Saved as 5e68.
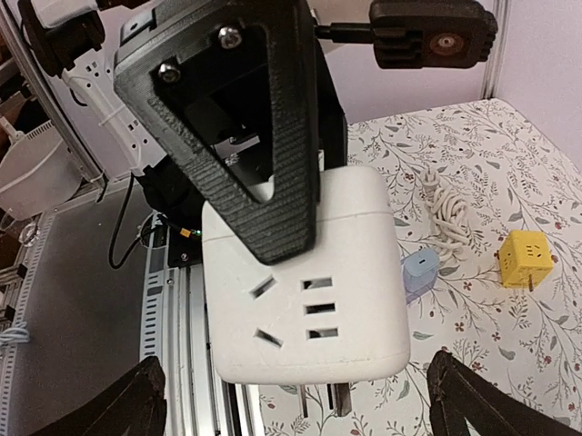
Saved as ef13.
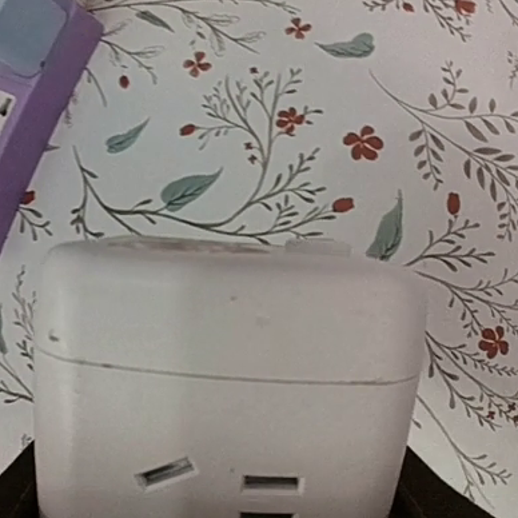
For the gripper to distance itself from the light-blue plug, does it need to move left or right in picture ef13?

right

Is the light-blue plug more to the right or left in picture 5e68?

right

